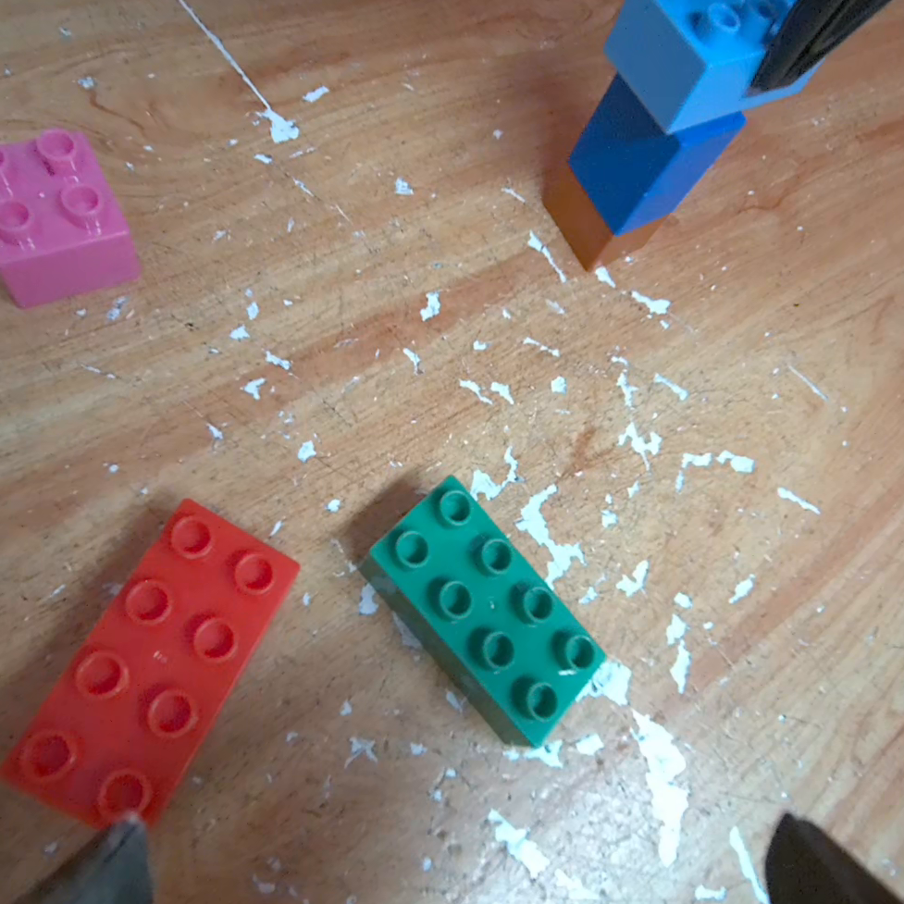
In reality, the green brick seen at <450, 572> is 3.4 cm wide.
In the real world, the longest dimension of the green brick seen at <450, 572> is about 6.2 cm.
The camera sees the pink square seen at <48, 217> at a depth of 15.8 cm.
